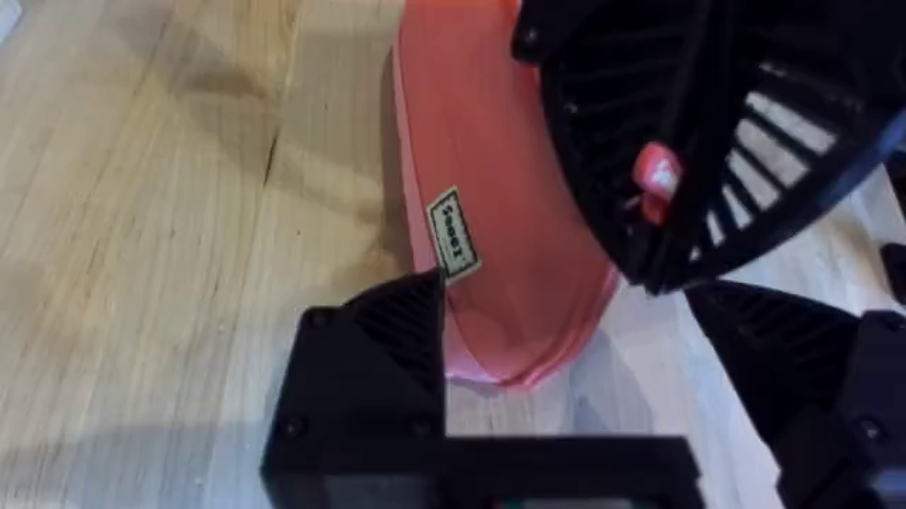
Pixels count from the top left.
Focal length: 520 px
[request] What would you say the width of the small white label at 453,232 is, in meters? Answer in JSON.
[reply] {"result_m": 0.015}
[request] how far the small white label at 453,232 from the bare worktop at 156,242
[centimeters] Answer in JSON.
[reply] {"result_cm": 13.1}
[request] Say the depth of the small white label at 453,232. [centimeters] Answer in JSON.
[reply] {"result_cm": 21.0}
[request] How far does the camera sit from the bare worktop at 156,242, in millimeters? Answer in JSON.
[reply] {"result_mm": 225}
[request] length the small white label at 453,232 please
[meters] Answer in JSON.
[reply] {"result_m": 0.035}
